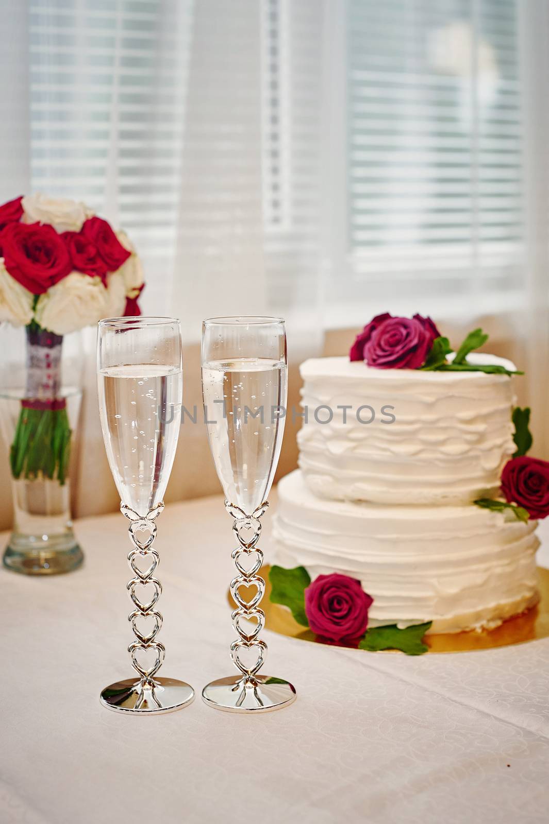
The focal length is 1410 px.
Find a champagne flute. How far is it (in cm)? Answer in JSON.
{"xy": [140, 482], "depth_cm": 90.3}
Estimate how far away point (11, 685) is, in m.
0.981
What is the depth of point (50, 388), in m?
1.227
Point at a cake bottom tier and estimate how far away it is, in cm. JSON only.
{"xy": [413, 557], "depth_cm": 107.3}
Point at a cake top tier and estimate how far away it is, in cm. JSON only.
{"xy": [404, 432], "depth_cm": 107.7}
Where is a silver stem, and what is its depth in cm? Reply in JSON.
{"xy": [248, 579], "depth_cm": 93.8}
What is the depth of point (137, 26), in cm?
147.0
